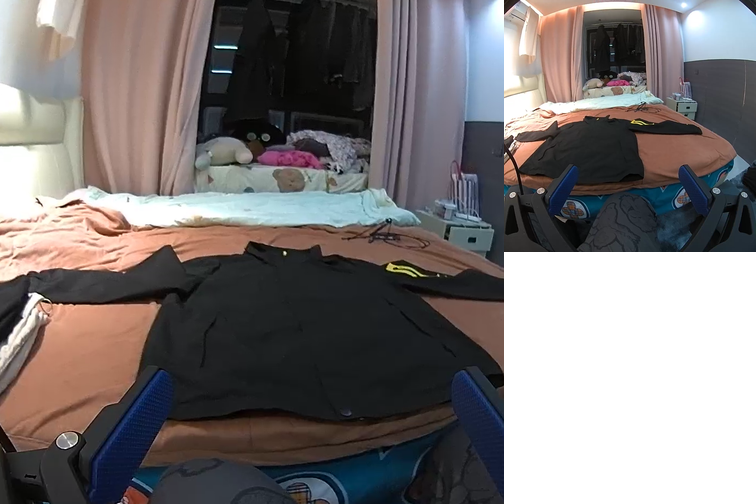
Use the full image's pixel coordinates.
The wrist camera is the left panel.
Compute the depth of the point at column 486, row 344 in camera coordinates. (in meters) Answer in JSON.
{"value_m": 0.489}

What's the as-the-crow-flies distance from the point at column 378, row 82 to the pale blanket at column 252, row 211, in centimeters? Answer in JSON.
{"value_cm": 117.8}

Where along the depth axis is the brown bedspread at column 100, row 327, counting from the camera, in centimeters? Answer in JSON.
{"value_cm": 55.9}

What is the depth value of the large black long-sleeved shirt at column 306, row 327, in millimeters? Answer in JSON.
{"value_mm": 547}

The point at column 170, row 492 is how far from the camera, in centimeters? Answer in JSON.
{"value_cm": 22.0}

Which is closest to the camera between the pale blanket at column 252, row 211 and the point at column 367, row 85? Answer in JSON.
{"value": "pale blanket at column 252, row 211"}

